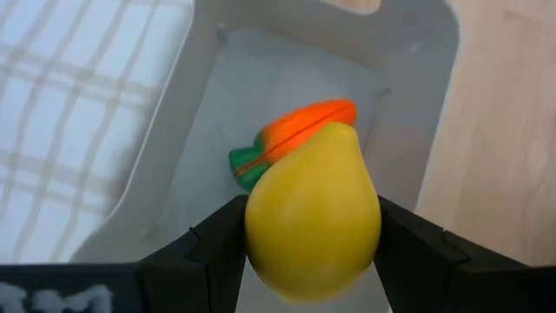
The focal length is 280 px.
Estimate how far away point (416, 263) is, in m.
0.070
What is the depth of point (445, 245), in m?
0.064
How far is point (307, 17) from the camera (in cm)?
17.8
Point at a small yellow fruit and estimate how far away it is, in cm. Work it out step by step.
Location: (314, 211)
Edge pixels: (289, 155), (335, 294)
Size in the image = sqrt((335 - 289)^2 + (294 - 155)^2) = 146 px
Real size ≈ 4.1 cm
Distance from the camera = focal length * real size / size in the image = 280 * 4.1 / 146 = 7.9 cm
